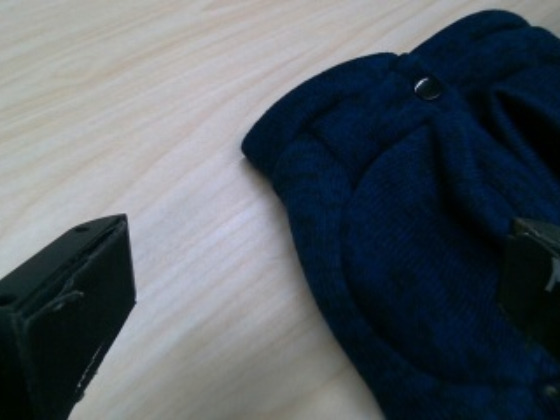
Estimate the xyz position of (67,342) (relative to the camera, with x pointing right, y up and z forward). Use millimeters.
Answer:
(-37, -23, 65)

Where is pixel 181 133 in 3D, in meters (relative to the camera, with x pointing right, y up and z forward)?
(-0.044, 0.034, 0.168)

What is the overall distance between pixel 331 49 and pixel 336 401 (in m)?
0.17

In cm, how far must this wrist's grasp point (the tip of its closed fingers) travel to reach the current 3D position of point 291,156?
3.9

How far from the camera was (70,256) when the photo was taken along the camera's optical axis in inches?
2.75

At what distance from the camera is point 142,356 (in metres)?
0.13

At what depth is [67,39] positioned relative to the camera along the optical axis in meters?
0.19

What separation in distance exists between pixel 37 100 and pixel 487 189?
19.1cm

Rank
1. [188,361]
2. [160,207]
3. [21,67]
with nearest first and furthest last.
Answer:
[188,361] < [160,207] < [21,67]

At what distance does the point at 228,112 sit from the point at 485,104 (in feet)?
0.37

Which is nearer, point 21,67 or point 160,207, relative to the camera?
point 160,207

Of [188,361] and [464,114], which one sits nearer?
[188,361]

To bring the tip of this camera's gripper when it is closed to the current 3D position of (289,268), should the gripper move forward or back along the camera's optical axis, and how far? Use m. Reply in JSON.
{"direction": "forward", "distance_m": 0.032}

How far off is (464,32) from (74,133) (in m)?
0.18

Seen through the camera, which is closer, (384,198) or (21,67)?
(384,198)

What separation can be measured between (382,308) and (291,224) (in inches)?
1.63

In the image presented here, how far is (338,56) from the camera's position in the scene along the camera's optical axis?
20.1 centimetres

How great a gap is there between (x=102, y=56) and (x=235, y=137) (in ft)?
0.26

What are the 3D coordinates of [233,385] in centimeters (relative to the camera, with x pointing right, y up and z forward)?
(-1.5, -5.8, 12.5)

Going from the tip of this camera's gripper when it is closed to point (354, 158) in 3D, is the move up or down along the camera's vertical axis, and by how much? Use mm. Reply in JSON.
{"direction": "up", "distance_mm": 27}

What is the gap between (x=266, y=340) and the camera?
133 millimetres

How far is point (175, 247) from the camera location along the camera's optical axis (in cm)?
14.5

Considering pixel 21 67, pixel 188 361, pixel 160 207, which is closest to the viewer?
pixel 188 361

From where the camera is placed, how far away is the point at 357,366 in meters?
0.12

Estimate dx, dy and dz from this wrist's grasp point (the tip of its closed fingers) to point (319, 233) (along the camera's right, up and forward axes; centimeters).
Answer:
(0.4, 0.0, 1.5)

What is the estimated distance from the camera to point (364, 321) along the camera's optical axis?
4.78 inches

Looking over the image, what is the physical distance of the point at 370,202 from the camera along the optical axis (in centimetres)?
13.4
